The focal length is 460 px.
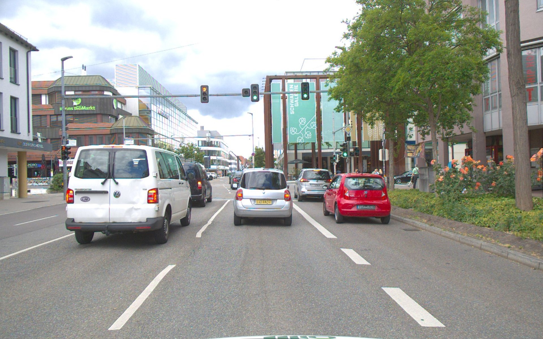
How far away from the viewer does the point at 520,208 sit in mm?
11483

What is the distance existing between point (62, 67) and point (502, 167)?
24.8 m

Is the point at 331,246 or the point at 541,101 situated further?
the point at 541,101

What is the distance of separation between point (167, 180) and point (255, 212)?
3.24 meters

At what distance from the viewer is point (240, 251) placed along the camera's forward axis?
8521mm

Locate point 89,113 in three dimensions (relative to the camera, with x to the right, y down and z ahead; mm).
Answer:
(-28713, -7853, 70371)

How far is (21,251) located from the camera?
887 cm

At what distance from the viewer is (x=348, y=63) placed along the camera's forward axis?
17.9 meters

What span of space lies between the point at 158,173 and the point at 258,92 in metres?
19.2

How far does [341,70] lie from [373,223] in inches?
407

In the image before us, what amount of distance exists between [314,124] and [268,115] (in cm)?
591

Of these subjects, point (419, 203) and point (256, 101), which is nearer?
point (419, 203)

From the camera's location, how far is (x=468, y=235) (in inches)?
406

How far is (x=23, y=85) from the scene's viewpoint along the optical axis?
3235 centimetres

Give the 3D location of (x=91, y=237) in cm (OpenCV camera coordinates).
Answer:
(-386, 142, 955)

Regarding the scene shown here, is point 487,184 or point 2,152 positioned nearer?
point 487,184

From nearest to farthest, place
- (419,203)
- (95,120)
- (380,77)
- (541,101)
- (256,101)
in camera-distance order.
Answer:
(419,203)
(380,77)
(541,101)
(256,101)
(95,120)

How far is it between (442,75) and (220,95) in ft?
53.3

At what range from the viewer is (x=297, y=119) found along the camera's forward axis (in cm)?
5828

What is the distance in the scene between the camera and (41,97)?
238 feet

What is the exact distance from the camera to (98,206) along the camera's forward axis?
28.7ft

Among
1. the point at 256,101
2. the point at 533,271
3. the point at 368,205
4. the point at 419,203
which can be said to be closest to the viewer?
the point at 533,271

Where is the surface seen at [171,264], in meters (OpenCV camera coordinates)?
(-1.70, 1.52, 7.44)
